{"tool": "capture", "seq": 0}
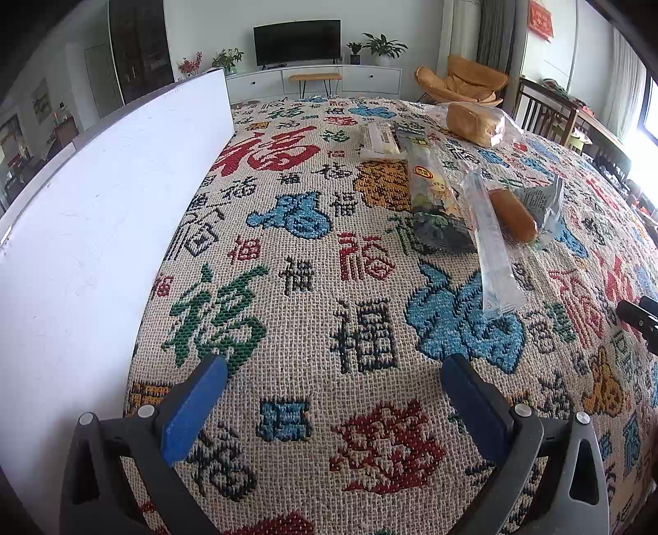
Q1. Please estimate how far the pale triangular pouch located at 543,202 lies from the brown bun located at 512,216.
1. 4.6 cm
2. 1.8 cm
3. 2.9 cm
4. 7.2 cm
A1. 1

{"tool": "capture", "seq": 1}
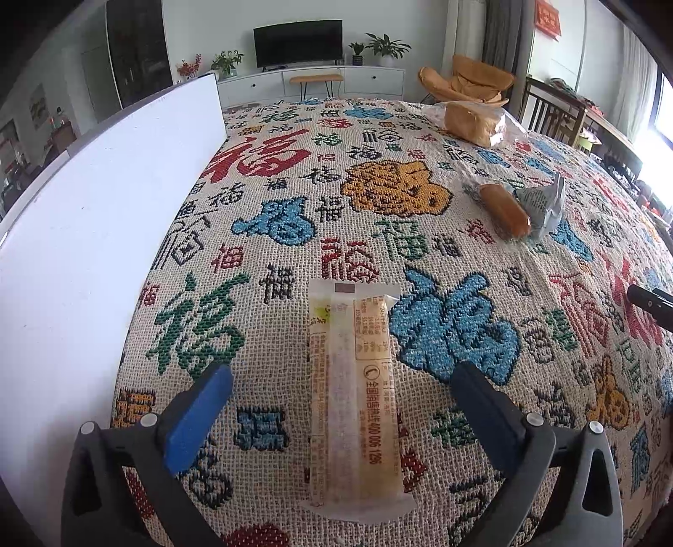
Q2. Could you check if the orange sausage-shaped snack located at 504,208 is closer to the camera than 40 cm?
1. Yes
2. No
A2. 1

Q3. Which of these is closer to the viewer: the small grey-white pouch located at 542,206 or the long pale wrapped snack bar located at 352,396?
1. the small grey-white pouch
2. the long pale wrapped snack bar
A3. 2

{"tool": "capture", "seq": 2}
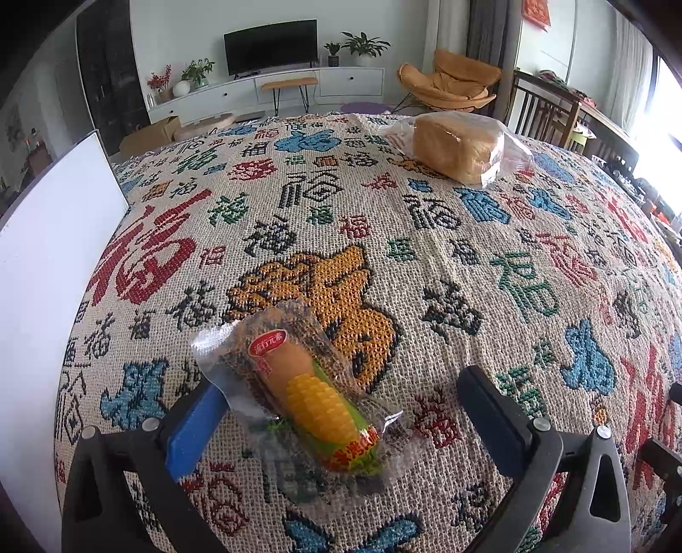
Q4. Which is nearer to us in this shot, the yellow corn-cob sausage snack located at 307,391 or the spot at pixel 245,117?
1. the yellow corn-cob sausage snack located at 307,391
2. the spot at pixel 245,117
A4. 1

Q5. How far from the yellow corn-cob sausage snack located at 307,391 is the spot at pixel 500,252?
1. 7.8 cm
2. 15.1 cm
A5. 2

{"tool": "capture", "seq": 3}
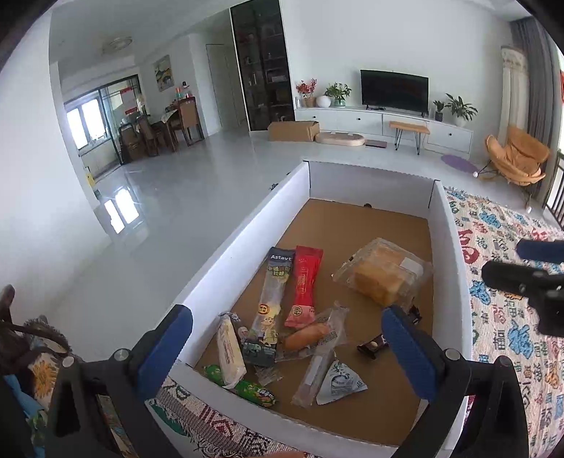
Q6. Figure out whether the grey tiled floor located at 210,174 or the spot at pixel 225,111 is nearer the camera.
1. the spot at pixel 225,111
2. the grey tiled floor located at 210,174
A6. 2

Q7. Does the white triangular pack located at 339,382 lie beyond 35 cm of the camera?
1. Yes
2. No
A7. 2

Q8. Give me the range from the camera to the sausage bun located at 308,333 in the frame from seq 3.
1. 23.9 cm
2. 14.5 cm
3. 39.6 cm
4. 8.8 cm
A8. 1

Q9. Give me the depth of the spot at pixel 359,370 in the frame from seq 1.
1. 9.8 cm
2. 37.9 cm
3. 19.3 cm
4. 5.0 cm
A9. 1

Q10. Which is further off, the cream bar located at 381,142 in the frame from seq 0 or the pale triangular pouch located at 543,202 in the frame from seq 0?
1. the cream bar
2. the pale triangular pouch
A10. 1

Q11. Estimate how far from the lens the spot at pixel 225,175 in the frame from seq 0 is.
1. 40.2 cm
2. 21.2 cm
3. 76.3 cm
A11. 2

